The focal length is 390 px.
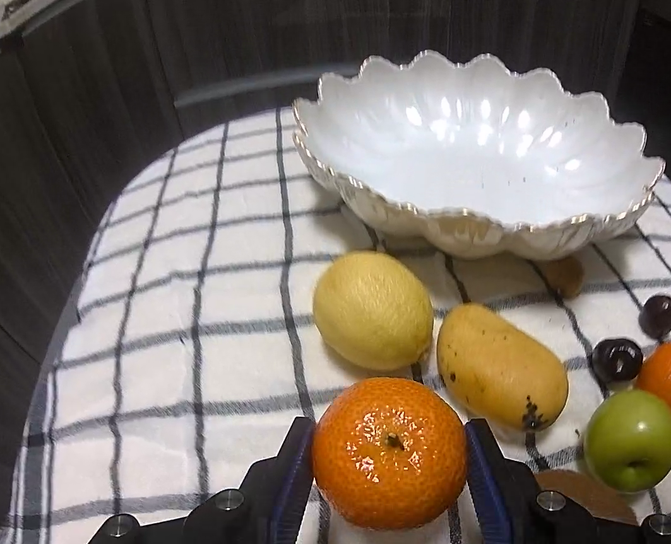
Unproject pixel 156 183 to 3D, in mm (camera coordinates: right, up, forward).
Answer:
(-190, 98, 372)

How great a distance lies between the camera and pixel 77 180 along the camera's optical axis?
2.885ft

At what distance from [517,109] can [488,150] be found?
7.3cm

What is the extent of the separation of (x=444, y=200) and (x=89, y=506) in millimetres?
312

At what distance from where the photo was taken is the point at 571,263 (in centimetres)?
20.9

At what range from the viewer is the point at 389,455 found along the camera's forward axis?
89mm

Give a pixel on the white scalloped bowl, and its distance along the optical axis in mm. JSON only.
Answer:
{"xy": [457, 229], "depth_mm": 186}

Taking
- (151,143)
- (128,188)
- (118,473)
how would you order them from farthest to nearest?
1. (151,143)
2. (128,188)
3. (118,473)

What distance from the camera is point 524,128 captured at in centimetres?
34.2

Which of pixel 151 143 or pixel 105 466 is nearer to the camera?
pixel 105 466

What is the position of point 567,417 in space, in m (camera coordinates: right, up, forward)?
(0.118, -0.072, 0.162)

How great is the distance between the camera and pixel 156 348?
0.738 ft

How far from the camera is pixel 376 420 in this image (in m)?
0.098

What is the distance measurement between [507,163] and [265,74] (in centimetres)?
61.5

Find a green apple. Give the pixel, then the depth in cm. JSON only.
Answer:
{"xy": [632, 437], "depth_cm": 11.2}

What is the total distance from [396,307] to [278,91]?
0.736 meters

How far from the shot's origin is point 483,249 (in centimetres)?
20.1

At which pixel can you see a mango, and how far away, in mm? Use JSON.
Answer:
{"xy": [498, 368], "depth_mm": 154}

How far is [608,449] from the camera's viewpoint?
11.8cm

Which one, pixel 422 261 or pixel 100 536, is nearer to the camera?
pixel 100 536

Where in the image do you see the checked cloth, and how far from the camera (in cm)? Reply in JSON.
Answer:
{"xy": [173, 343], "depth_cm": 22.6}

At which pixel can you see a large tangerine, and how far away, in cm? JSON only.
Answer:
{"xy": [389, 456], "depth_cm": 8.9}

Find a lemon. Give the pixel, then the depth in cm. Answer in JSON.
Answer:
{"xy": [372, 311], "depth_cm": 17.1}
